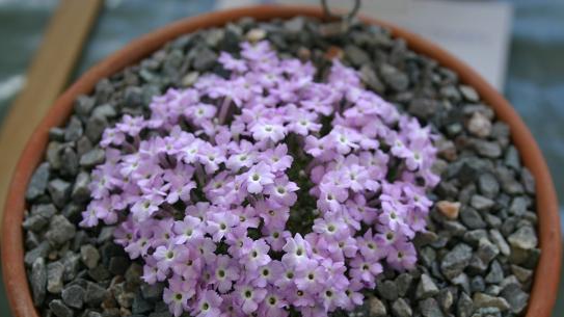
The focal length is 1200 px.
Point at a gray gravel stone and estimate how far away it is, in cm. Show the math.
Position in the image: (38, 281)
Opposite edges: (38, 258), (38, 306)
Size in pixels = 306 - 258 = 48 px
Actual size ≈ 1.8 cm
Distance = focal length * actual size / size in pixels = 1200 * 1.8 / 48 = 45.0 cm
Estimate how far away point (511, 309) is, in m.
0.457
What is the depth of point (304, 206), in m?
0.453
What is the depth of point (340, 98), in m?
0.475
